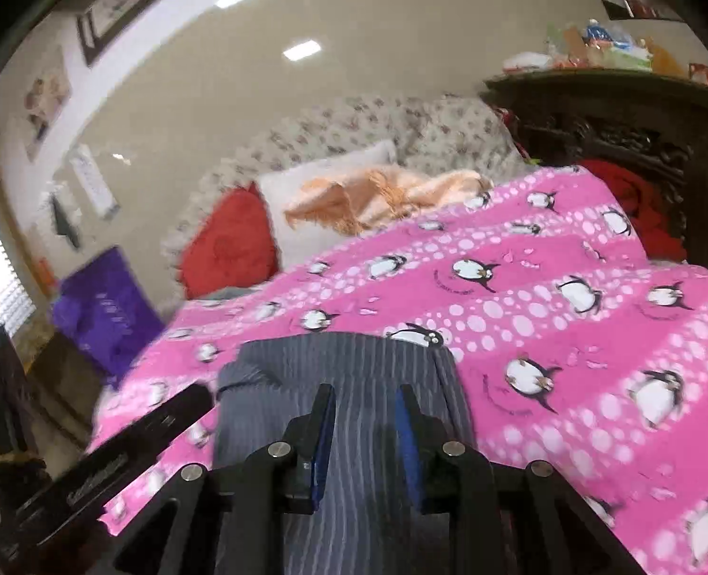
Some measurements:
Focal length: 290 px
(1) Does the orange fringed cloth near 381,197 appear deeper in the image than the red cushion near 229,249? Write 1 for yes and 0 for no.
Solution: 0
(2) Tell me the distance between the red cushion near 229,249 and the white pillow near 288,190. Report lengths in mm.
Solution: 255 mm
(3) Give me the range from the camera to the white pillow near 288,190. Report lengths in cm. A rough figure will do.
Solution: 76 cm
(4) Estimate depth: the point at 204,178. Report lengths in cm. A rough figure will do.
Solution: 93 cm
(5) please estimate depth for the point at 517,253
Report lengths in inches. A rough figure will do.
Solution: 12 in
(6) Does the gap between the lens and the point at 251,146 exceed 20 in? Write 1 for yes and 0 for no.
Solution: 1
